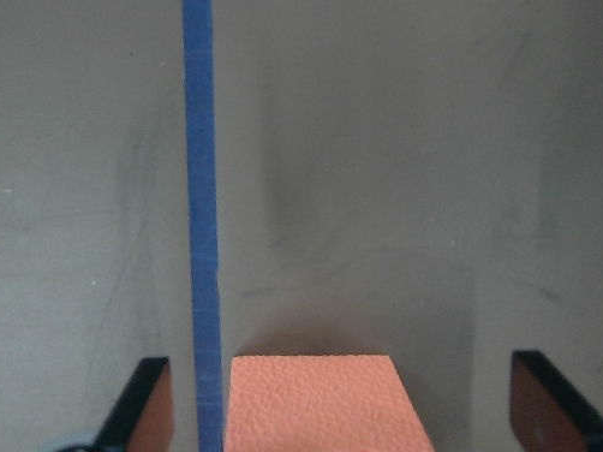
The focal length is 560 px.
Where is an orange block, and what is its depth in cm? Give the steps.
Position in the image: (291, 403)
Opposite edges: (230, 403), (410, 403)
Size in pixels = 410 - 230 = 180 px
Actual size ≈ 5.7 cm
Depth = focal length × actual size / size in pixels = 560 × 5.7 / 180 = 17.7 cm
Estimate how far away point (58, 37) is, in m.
0.19
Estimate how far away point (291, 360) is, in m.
0.20
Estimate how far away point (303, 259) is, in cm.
20.3
